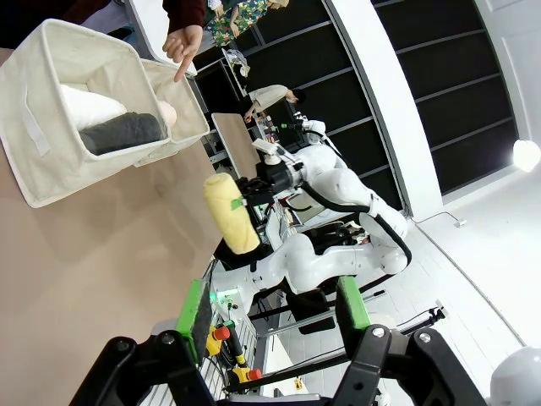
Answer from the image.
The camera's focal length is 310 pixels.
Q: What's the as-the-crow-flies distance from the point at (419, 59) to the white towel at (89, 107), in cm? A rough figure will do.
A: 440 cm
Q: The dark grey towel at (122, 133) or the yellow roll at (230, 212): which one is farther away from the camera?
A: The yellow roll
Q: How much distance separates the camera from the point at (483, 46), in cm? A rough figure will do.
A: 339 cm
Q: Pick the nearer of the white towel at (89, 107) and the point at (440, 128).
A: The white towel at (89, 107)
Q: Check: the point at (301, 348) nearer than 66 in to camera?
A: No
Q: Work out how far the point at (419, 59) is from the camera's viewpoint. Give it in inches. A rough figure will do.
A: 141 in
